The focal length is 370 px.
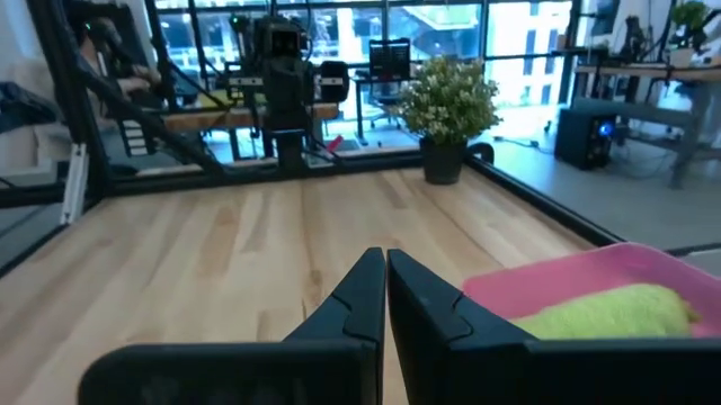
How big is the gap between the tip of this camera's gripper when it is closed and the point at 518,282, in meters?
0.26

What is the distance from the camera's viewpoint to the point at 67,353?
309 millimetres

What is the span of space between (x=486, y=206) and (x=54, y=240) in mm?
634

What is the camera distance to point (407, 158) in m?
0.78

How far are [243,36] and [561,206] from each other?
54.7 centimetres

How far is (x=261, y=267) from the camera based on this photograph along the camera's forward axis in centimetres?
42.9

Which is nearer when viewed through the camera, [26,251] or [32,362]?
[32,362]

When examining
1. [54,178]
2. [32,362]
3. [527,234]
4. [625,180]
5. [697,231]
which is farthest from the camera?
[625,180]

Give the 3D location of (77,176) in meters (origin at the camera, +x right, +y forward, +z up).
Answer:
(-0.481, 0.624, 0.045)

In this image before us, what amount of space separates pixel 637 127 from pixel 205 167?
4.01 m

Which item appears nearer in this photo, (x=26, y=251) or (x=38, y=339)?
(x=38, y=339)

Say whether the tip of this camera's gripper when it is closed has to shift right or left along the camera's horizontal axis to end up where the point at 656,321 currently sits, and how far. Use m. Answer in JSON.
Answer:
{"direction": "right", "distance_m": 0.208}

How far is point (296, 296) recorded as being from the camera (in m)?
0.37

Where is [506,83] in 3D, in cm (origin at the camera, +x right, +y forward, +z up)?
(153.6, 376.3, 122.3)

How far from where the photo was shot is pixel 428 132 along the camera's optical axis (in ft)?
2.06

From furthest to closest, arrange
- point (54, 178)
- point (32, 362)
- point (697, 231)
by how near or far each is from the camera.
point (697, 231)
point (54, 178)
point (32, 362)

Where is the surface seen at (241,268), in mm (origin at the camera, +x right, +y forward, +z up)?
(-135, 428, -77)

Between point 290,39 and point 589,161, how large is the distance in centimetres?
353.1

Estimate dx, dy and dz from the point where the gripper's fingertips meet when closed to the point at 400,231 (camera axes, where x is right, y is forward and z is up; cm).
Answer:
(4.8, 39.0, -2.1)

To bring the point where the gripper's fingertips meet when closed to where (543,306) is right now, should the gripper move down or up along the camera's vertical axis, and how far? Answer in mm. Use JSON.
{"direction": "down", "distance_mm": 77}

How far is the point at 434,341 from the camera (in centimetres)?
6.4

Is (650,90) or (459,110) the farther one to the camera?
(650,90)

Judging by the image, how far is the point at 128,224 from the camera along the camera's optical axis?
55.7 cm

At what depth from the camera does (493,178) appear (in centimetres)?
67.2

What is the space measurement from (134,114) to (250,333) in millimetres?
524

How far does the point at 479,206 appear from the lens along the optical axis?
56.6cm

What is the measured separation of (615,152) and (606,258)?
412.9 cm
